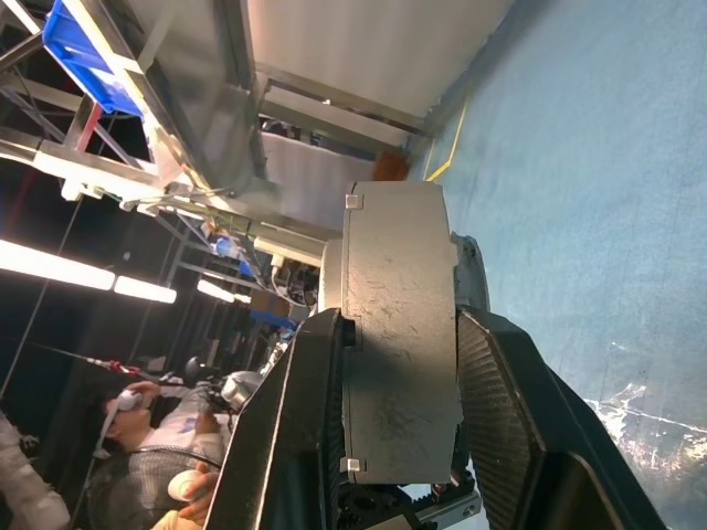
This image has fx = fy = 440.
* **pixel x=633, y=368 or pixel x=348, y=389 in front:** pixel x=348, y=389
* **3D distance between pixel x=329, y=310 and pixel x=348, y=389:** 18 millimetres
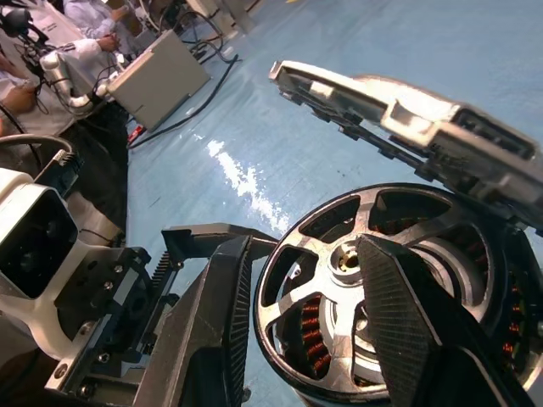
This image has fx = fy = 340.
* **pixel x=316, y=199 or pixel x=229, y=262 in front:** pixel x=229, y=262
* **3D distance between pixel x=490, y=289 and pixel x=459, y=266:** 14 millimetres
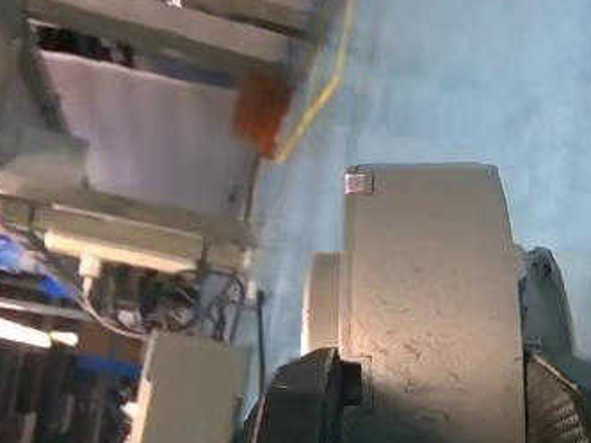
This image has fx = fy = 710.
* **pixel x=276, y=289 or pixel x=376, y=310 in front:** pixel x=376, y=310
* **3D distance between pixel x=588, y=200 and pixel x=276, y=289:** 503 millimetres
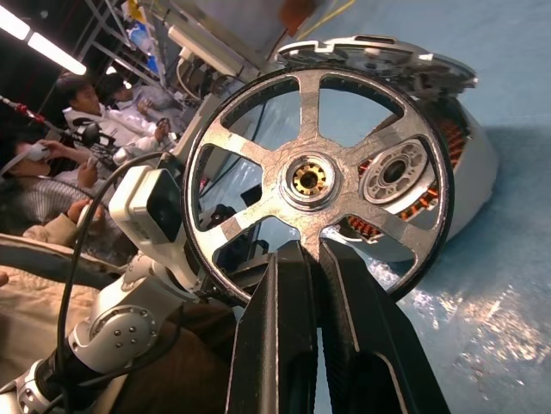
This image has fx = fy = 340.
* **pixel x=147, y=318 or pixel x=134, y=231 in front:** pixel x=134, y=231
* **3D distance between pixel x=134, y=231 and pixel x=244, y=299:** 122 millimetres
